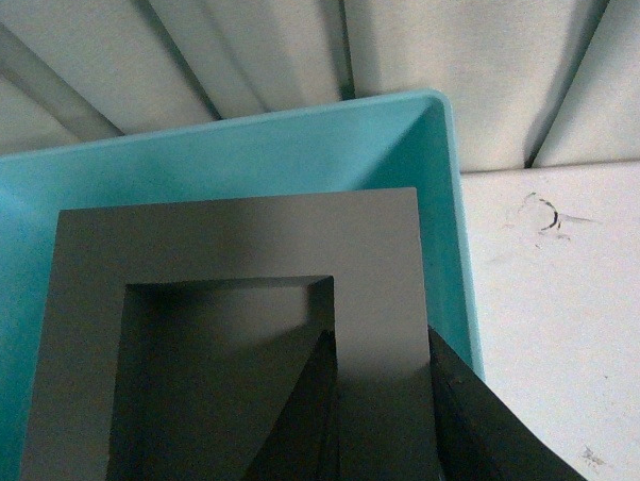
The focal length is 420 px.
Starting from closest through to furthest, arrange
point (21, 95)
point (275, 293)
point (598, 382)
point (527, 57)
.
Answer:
point (275, 293) < point (527, 57) < point (598, 382) < point (21, 95)

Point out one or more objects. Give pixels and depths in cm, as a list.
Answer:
- cube (240, 302): 10.7 cm

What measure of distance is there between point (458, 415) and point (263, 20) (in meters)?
0.18

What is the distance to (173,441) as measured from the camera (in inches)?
3.91

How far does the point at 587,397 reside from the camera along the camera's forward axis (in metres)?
0.23

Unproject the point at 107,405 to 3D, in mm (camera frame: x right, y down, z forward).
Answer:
(-45, 35, 89)

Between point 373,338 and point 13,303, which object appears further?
point 13,303

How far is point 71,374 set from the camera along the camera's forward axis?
0.09 m

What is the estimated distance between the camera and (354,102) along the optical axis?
221 millimetres

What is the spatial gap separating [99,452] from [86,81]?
20.1cm

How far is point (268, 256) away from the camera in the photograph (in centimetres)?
9.4

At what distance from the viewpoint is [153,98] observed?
244 mm

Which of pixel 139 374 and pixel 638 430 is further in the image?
pixel 638 430

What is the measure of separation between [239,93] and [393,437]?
20.3 centimetres

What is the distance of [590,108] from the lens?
22.9cm

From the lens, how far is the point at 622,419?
22.0 cm

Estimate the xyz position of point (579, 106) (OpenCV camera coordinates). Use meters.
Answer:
(0.143, -0.074, 0.230)
